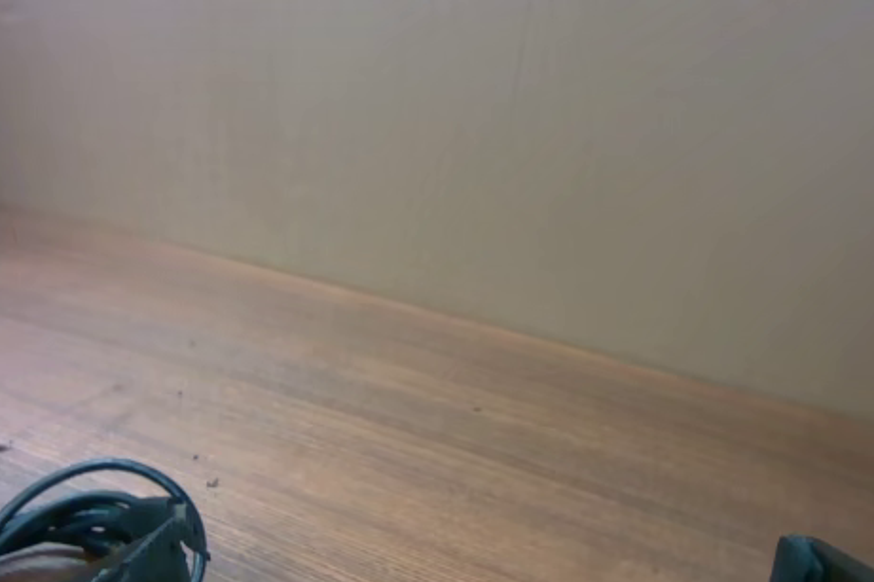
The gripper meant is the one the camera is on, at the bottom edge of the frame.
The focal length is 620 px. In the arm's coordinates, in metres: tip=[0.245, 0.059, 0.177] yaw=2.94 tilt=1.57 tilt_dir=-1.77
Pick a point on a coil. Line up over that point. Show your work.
Coil: pixel (2, 541)
Going straight down, the gripper lands: below the image
Gap right in the image ≈ -0.213 m
Gap up in the image ≈ 0.152 m
Image right, in the arm's axes = (cos(yaw), sin(yaw)) = (cos(2.94), sin(2.94)) = (-0.980, 0.200)
Image up, in the arm's axes = (-sin(yaw), cos(yaw)) = (-0.200, -0.980)
Move = gap right × image right + gap up × image up = -0.213 × (-0.980, 0.200) + 0.152 × (-0.200, -0.980) = (0.178, -0.192) m
Goal = tip + move = (0.245, 0.059) + (0.178, -0.192) = (0.423, -0.133) m
Distance to move = √(0.178² + (-0.192)²) = 0.262 m
Lined up before the move (within 0.02 m)? 0.262 ≥ 0.02, so no
